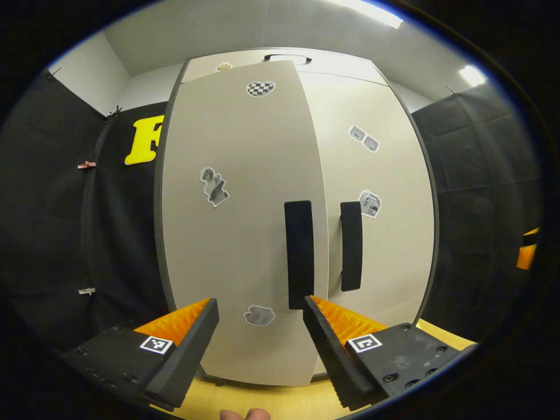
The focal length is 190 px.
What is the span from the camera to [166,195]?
0.26m

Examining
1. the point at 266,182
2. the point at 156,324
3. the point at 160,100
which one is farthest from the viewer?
the point at 160,100

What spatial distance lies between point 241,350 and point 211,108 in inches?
18.60

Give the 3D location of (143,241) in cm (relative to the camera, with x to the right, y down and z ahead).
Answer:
(-60.6, 16.0, 66.4)

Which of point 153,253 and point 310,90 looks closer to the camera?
point 310,90

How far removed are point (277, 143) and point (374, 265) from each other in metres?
0.28

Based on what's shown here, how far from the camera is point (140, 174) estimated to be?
0.68m

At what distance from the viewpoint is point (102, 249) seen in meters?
0.57

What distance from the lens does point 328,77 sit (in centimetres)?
32.2

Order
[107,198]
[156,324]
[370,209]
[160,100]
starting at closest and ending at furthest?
[156,324], [370,209], [107,198], [160,100]

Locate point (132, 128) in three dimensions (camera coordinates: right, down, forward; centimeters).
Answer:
(-77.2, -50.9, 67.1)

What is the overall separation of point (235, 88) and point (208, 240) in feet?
0.97

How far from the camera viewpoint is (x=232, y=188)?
24.4 centimetres

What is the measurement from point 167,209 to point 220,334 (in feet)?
0.81

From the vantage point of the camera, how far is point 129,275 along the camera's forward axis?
612 millimetres

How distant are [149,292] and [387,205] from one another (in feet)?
3.22

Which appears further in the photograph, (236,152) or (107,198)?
(107,198)

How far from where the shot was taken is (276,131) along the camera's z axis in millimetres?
244

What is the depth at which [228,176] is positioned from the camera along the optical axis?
24.6 centimetres

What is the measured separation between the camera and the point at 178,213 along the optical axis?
0.25 meters

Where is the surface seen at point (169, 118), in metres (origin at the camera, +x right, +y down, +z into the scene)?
(-0.206, -0.203, 0.272)

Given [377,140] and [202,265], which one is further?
[377,140]

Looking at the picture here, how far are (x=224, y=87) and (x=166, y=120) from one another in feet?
0.44
